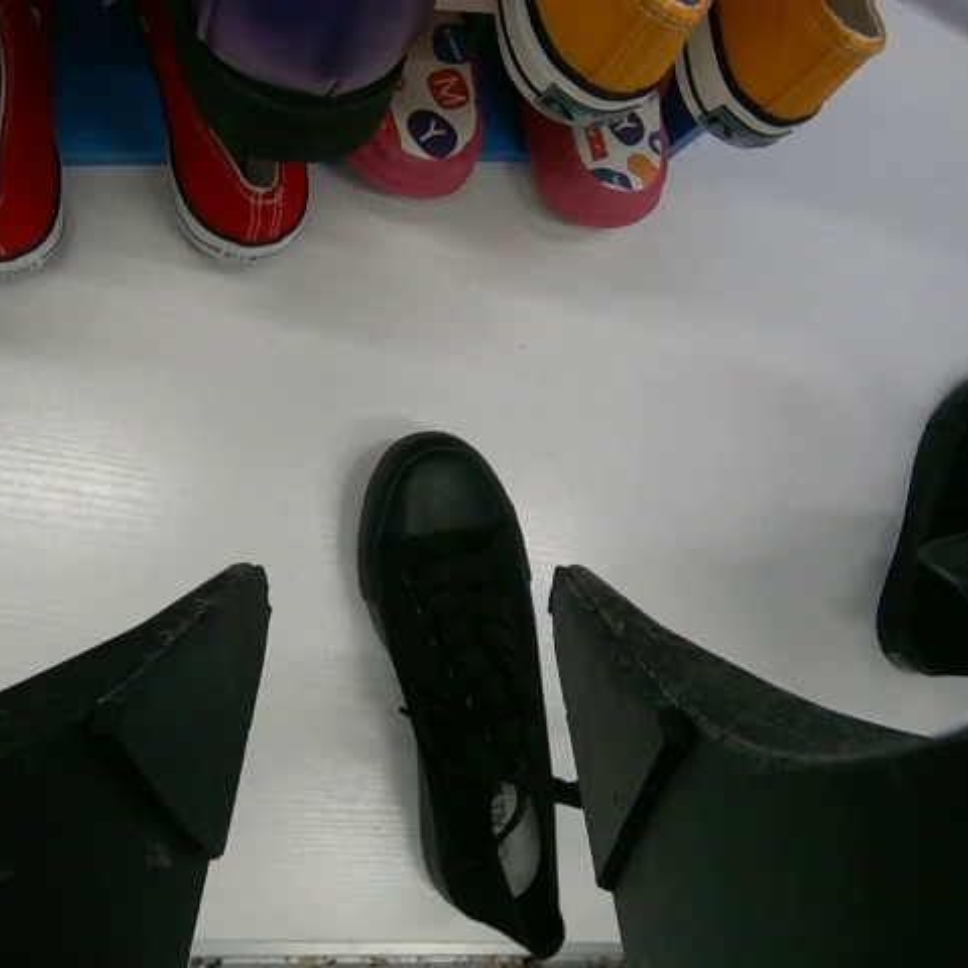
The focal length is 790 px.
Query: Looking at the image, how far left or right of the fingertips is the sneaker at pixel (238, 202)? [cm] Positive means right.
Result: -7.9
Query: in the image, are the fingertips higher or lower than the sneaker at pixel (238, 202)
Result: lower
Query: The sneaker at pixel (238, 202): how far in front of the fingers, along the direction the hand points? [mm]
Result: 229
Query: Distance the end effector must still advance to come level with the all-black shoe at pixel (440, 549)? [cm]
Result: 13.9
